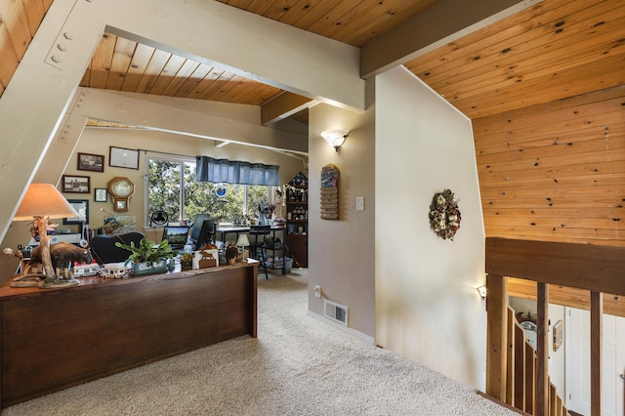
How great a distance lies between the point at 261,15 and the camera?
2156mm

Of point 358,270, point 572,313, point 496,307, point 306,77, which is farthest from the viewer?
point 572,313

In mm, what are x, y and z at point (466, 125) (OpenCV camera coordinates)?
(1941, -1041, 3822)

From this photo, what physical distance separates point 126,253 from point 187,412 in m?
1.99

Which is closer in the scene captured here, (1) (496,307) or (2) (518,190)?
(1) (496,307)

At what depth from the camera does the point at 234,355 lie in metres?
2.34

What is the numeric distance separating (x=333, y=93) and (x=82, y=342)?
101 inches

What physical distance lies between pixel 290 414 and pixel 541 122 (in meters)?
3.75

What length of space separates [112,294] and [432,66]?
329cm

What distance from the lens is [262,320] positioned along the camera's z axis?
3.09 metres

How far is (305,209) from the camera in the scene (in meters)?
5.85

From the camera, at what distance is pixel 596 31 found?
2297 millimetres

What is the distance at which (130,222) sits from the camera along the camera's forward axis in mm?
4523

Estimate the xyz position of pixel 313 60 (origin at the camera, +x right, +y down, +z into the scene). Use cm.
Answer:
(1, -120, 246)

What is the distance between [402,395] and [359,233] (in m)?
1.31

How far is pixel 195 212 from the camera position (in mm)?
5242

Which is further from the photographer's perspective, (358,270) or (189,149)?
(189,149)

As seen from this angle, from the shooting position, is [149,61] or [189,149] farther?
[189,149]

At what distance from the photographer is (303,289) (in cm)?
427

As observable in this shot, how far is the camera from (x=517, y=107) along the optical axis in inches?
134

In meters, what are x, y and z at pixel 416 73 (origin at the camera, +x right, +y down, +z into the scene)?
(1.05, -1.36, 3.06)

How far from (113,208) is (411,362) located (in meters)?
4.35

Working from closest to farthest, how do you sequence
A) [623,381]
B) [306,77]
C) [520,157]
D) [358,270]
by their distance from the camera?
[623,381] < [306,77] < [358,270] < [520,157]
